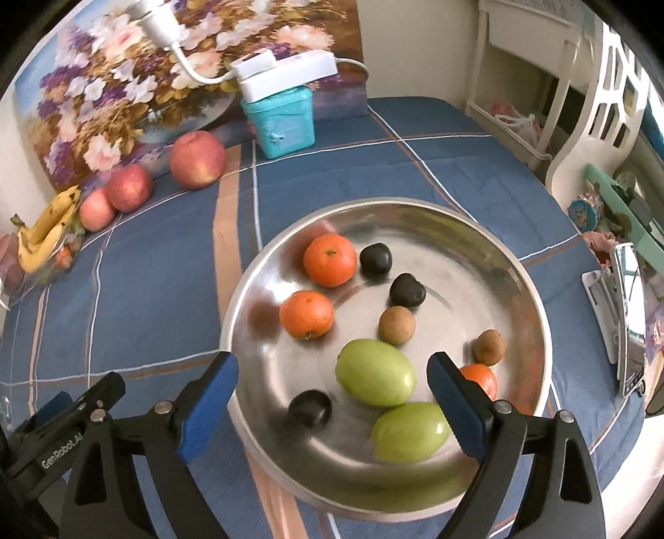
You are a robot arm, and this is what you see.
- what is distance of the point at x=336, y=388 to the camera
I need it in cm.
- 16.4 centimetres
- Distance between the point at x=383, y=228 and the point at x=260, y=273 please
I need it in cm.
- 10.6 centimetres
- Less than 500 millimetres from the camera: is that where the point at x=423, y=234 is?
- Yes
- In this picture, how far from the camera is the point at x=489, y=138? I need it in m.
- 0.305 metres
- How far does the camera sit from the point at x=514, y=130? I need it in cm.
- 30.9 centimetres
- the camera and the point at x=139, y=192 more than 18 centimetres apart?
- Yes
